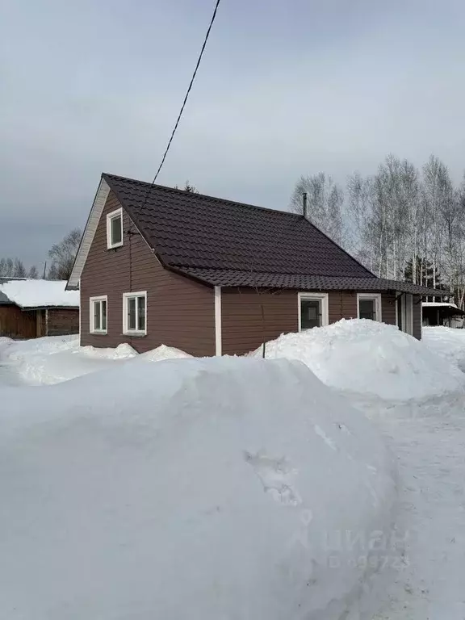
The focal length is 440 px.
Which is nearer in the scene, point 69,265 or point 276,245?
point 276,245

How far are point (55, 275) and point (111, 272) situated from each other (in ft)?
179

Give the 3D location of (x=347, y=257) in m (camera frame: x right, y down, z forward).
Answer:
(4.84, -2.23, 18.34)

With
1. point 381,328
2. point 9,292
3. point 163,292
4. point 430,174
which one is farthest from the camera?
point 430,174

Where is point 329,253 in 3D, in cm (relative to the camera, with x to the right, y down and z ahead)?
(402, -232, 1802)

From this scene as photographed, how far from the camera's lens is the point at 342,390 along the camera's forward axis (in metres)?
8.06

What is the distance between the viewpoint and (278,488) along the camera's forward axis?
10.2 feet

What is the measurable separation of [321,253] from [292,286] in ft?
20.2

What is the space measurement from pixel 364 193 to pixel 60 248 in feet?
157

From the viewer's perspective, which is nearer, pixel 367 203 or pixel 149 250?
pixel 149 250

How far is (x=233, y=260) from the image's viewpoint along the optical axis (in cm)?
1405

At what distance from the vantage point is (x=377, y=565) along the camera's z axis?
3.06 metres

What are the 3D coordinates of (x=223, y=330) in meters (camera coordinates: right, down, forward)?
(-0.24, 0.53, 11.21)

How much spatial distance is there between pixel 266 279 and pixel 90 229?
27.9 feet

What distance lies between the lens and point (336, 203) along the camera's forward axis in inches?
1469

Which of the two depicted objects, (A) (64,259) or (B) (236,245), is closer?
(B) (236,245)

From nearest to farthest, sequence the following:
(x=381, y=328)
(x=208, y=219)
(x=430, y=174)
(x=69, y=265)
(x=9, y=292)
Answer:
(x=381, y=328) < (x=208, y=219) < (x=9, y=292) < (x=430, y=174) < (x=69, y=265)

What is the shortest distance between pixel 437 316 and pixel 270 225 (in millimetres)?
24400

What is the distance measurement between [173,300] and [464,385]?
303 inches

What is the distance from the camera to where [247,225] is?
16953 mm

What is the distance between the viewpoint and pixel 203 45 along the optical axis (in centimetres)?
654

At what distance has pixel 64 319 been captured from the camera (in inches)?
1035

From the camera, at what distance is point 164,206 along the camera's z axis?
1520 centimetres
